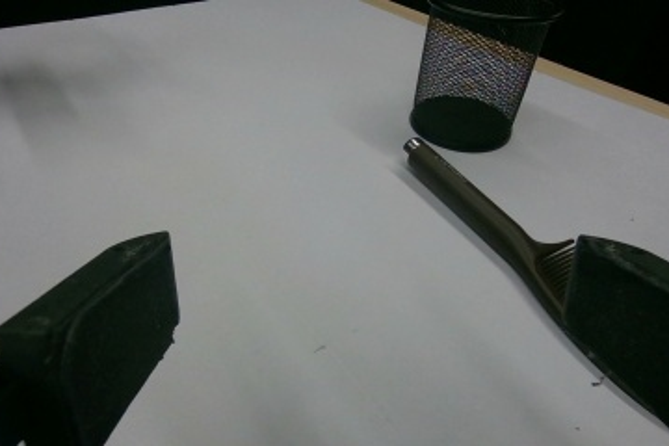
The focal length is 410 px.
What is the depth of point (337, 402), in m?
0.167
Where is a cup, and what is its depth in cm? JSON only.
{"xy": [485, 32], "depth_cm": 24.9}
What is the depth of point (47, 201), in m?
0.251
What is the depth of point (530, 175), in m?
0.288
